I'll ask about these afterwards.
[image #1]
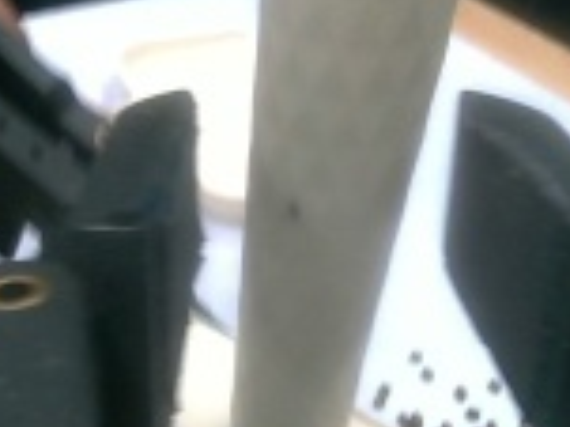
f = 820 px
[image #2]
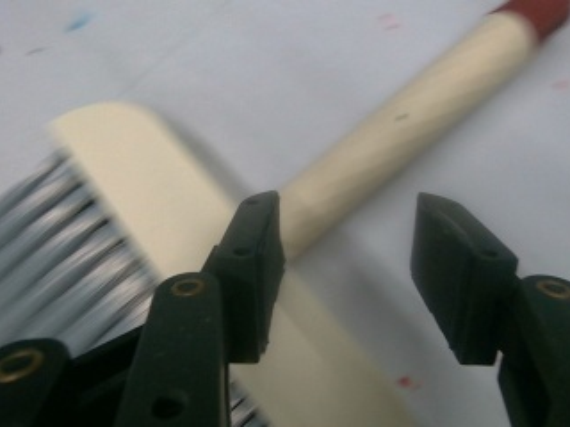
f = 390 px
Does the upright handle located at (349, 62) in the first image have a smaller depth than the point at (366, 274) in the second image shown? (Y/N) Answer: Y
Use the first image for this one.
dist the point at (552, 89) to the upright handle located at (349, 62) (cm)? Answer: roughly 53 cm
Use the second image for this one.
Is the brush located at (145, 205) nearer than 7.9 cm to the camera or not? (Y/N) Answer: N
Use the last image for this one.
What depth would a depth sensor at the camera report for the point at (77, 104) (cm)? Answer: roughly 17 cm
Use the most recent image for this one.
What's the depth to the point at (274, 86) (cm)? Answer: roughly 16 cm
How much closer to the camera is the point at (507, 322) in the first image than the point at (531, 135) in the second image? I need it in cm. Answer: 5 cm
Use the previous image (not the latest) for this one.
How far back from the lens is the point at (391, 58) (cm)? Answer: roughly 8 cm
